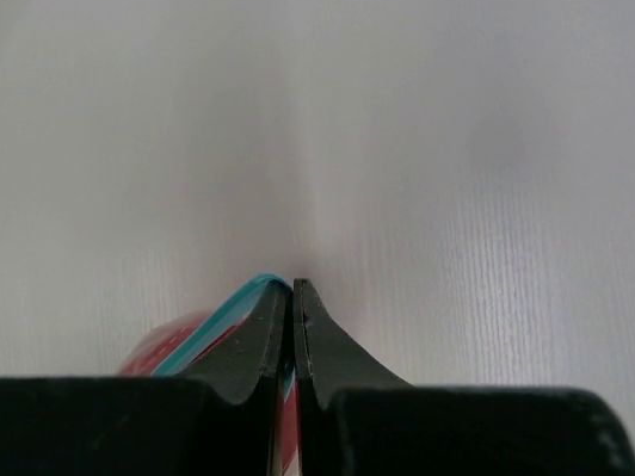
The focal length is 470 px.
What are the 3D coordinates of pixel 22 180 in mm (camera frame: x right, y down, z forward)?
(-204, -39, 313)

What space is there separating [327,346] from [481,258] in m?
0.203

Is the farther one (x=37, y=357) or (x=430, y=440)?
(x=37, y=357)

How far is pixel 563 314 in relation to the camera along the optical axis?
26.9cm

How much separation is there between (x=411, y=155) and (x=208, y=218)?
131 millimetres

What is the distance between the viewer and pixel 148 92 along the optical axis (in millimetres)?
298

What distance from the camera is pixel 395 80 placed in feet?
0.906

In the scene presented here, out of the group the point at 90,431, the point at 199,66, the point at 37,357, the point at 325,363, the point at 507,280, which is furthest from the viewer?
the point at 37,357

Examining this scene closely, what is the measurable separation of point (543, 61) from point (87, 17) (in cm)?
28.9

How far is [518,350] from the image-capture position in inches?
10.75

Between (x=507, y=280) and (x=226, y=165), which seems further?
(x=226, y=165)

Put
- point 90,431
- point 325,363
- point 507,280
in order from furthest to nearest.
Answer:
point 507,280
point 325,363
point 90,431

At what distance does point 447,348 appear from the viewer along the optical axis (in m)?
0.279

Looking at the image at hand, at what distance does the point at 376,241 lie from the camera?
0.281 metres

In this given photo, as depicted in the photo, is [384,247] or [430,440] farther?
[384,247]

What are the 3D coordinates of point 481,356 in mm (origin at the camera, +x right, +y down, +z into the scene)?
(95, 69, 276)

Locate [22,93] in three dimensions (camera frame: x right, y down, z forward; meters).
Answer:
(-0.204, -0.100, 0.310)

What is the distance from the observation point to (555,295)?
0.883 ft

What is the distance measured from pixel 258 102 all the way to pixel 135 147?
0.285 feet

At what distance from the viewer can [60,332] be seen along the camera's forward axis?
1.027 ft

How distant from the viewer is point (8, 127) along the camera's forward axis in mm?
313

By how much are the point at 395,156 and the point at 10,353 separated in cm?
29.4

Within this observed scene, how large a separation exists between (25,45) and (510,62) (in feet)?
1.037
